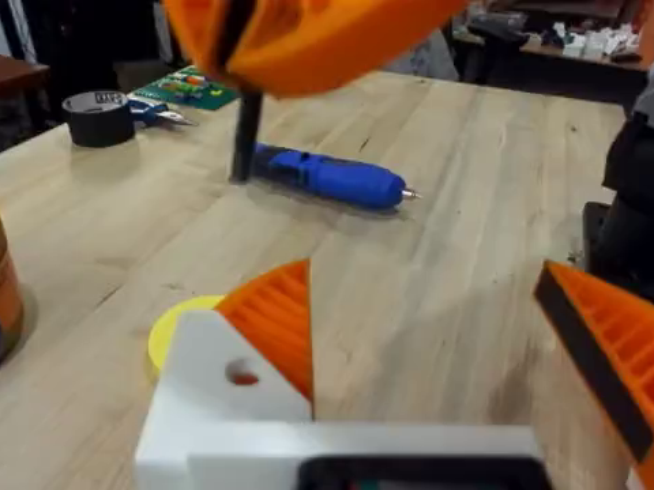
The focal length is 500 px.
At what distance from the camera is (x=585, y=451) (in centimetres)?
32.1

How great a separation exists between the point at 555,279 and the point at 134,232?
0.42 metres

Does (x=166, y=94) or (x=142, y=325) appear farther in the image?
(x=166, y=94)

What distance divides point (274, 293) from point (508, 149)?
0.61 meters

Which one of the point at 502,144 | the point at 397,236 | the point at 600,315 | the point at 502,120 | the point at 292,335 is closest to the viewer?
the point at 292,335

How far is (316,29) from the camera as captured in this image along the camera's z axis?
0.242ft

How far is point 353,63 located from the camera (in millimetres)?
78

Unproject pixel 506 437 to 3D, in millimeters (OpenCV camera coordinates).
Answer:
(36, 39, 102)

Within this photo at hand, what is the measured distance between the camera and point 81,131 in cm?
64.9

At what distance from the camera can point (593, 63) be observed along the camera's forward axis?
172.7 centimetres

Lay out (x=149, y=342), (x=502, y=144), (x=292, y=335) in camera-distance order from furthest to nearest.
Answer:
1. (x=502, y=144)
2. (x=149, y=342)
3. (x=292, y=335)

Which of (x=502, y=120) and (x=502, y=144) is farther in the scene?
(x=502, y=120)

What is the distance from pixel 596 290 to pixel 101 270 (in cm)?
40.6

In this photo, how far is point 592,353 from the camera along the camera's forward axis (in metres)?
0.19

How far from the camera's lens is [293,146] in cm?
68.5

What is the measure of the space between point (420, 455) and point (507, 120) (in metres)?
0.77

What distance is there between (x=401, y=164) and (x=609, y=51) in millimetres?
1436

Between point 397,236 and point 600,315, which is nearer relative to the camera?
point 600,315

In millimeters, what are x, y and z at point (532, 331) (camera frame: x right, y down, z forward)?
(165, 70, 407)

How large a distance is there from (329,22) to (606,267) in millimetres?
453

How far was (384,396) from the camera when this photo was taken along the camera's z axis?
0.35 metres

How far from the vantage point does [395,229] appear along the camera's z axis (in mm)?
523

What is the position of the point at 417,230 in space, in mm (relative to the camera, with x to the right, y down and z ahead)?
(94, -15, 522)
